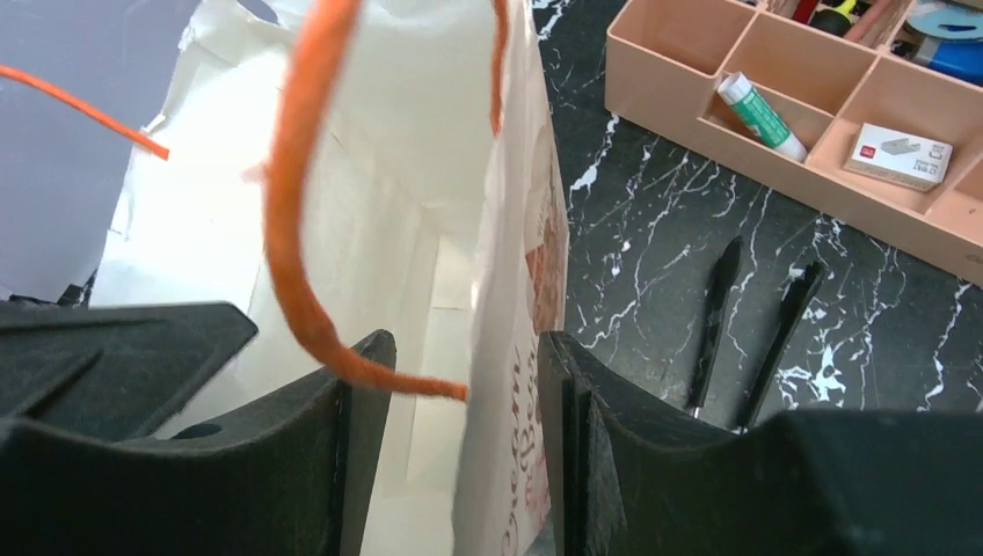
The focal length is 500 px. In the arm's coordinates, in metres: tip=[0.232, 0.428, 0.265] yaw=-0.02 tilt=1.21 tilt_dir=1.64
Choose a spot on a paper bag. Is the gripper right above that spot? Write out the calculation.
Paper bag: at (435, 231)
Going straight down, the gripper lands at: (549, 406)
Error right in the image ≈ -0.079 m
Error up in the image ≈ 0.131 m
Image right, in the arm's axes = (cos(yaw), sin(yaw)) = (cos(-0.02), sin(-0.02)) = (1.000, -0.020)
Image up, in the arm's axes = (-sin(yaw), cos(yaw)) = (0.020, 1.000)
Move = error right · image right + error up · image up = -0.079 · (1.000, -0.020) + 0.131 · (0.020, 1.000) = (-0.076, 0.133) m
Goal = tip + move = (0.232, 0.428) + (-0.076, 0.133) = (0.156, 0.561) m
Length of the move = √((-0.076)² + 0.133²) = 0.153 m
Lined up (within 0.02 m)? 0.153 ≥ 0.02, so no
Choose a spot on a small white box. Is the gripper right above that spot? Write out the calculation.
Small white box: at (895, 156)
Going straight down, the gripper lands at: (549, 406)
Error right in the image ≈ 0.248 m
Error up in the image ≈ 0.156 m
Image right, in the arm's axes = (cos(yaw), sin(yaw)) = (cos(-0.02), sin(-0.02)) = (1.000, -0.020)
Image up, in the arm's axes = (-sin(yaw), cos(yaw)) = (0.020, 1.000)
Move = error right · image right + error up · image up = 0.248 · (1.000, -0.020) + 0.156 · (0.020, 1.000) = (0.251, 0.151) m
Goal = tip + move = (0.232, 0.428) + (0.251, 0.151) = (0.483, 0.579) m
Length of the move = √(0.251² + 0.151²) = 0.293 m
Lined up (within 0.02 m)? 0.293 ≥ 0.02, so no
